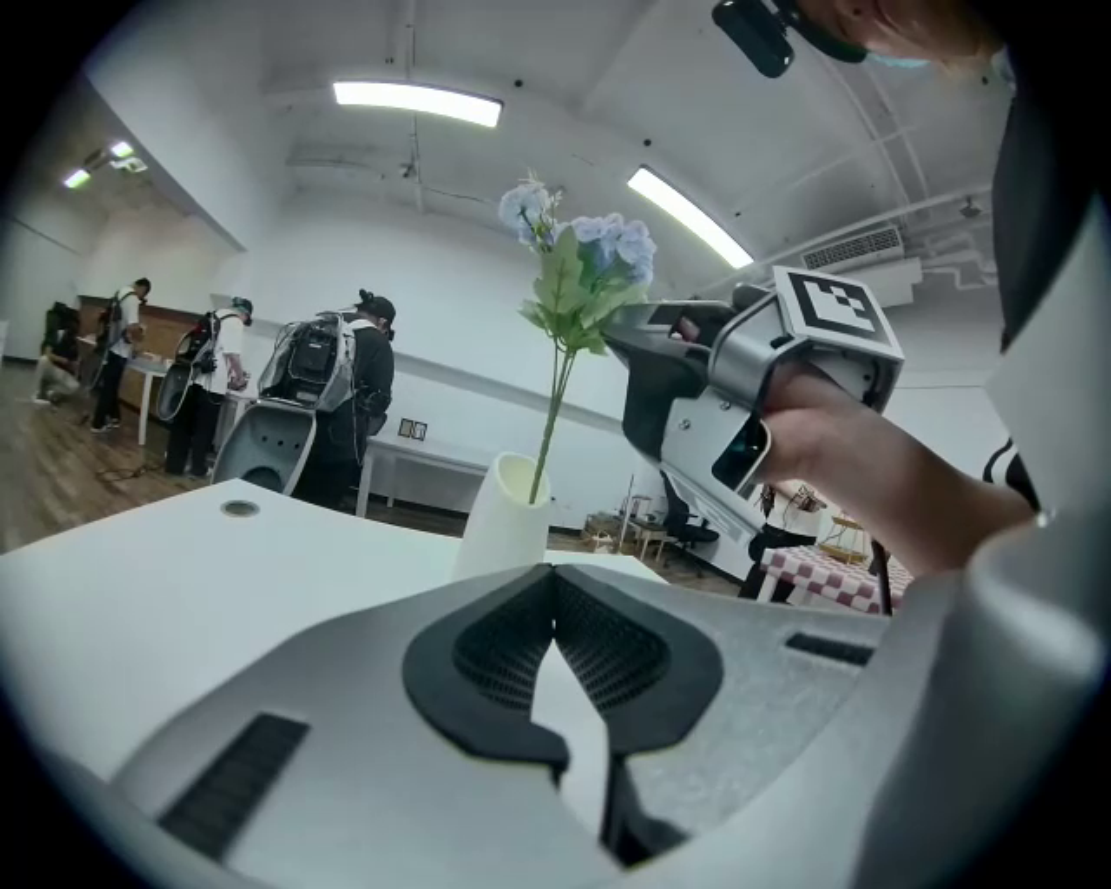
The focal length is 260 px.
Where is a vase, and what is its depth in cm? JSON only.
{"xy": [507, 528], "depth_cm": 18.9}
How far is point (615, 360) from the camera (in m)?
2.946
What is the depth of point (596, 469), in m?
3.022
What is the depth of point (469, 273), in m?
2.361
